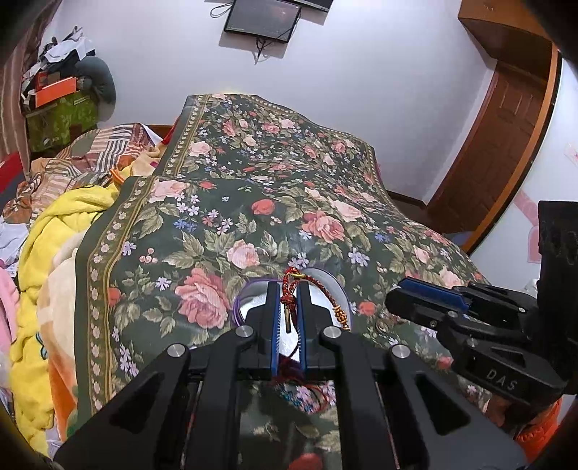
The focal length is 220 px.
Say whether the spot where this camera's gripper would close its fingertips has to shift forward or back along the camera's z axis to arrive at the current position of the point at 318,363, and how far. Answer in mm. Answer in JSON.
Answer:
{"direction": "back", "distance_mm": 64}

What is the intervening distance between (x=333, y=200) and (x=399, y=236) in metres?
0.118

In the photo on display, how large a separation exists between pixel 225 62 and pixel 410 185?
200.7 centimetres

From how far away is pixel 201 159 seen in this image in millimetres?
441

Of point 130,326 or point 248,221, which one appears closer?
point 130,326

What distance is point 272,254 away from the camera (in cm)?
23.5

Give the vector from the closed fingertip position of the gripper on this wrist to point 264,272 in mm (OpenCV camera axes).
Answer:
(-25, 5, 92)

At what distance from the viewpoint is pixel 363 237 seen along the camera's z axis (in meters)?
0.282

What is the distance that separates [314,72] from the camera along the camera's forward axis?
1.173 metres

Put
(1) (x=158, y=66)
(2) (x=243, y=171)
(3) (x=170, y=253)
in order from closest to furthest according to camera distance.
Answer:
(3) (x=170, y=253) → (2) (x=243, y=171) → (1) (x=158, y=66)

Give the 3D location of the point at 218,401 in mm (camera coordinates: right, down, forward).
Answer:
(-20, 46, 46)

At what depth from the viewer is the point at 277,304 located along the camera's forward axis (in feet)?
0.320

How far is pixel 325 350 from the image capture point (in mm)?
71

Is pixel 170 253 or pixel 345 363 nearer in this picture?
pixel 345 363

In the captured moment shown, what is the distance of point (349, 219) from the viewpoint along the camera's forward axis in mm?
314

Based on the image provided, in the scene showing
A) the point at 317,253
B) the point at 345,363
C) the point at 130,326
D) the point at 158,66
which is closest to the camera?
the point at 345,363

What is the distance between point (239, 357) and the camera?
2.70 inches

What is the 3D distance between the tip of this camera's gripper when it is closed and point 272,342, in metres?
0.056

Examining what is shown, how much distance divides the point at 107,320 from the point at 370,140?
1874 mm

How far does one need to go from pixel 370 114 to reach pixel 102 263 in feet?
5.810

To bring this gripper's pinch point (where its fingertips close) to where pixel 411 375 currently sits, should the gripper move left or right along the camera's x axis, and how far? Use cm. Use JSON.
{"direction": "right", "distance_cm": 3.9}

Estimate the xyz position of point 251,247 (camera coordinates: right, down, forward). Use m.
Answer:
(-0.040, 0.015, 0.234)

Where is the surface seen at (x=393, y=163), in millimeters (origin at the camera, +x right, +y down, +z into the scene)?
(943, -637, 1795)

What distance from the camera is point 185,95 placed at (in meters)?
1.118

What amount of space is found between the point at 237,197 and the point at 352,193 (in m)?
0.451

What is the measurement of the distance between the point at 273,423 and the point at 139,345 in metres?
0.115

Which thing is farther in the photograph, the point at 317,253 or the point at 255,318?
the point at 317,253
